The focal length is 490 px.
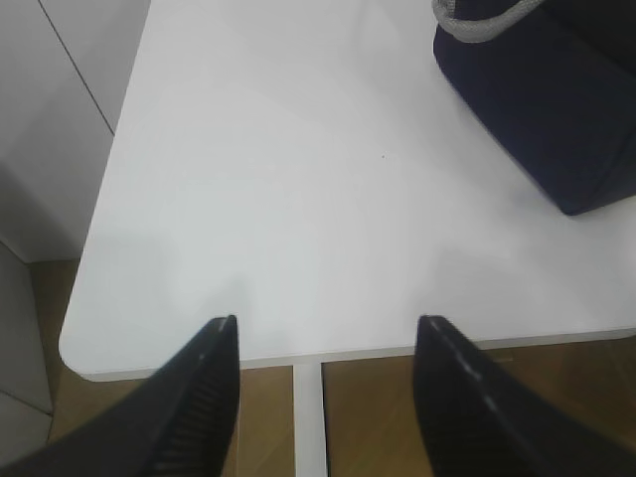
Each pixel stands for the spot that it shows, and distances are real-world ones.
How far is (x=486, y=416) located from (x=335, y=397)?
3.039 ft

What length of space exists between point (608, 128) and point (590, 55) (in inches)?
1.87

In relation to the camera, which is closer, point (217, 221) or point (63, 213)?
point (217, 221)

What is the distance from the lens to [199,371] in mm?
90

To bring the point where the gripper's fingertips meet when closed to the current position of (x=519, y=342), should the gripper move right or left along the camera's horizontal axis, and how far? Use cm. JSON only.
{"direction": "right", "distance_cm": 14.1}

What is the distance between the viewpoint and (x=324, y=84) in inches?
20.26

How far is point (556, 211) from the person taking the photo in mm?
402

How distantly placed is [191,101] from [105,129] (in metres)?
0.550

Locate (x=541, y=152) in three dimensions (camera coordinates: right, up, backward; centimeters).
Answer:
(17.1, 5.4, -37.7)

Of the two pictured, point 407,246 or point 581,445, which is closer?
point 581,445

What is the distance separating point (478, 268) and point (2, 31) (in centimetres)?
82.0

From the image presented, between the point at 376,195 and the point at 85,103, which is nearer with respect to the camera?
the point at 376,195

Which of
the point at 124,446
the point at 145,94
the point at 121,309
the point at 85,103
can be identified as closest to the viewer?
the point at 124,446

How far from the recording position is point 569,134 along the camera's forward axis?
1.119ft

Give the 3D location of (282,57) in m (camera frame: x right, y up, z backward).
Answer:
(-0.039, 0.184, -0.546)

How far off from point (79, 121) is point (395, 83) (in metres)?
0.703

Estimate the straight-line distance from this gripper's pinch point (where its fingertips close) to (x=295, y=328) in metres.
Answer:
0.248

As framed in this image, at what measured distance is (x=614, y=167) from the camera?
32.5cm

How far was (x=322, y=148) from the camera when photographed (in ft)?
1.519

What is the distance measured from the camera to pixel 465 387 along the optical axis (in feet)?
0.283

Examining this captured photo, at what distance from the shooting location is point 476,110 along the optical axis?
43.8cm

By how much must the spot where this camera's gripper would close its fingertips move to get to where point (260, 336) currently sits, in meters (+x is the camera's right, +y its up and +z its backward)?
(-0.045, -0.049, -0.242)

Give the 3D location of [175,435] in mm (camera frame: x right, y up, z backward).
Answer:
(-21, -32, -74)

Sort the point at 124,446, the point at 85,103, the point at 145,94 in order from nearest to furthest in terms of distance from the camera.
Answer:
the point at 124,446 → the point at 145,94 → the point at 85,103

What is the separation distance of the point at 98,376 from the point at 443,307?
0.841 ft

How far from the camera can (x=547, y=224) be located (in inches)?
15.62

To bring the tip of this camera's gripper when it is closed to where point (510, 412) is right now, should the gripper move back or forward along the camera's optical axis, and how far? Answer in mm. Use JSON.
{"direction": "back", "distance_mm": 43}
